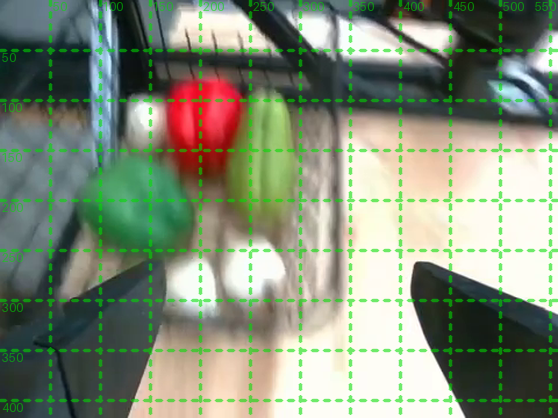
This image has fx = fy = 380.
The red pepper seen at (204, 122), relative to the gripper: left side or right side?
left
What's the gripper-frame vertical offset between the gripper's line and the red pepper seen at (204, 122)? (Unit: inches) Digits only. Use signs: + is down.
-0.6
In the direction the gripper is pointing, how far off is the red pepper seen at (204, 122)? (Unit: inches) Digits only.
8.7
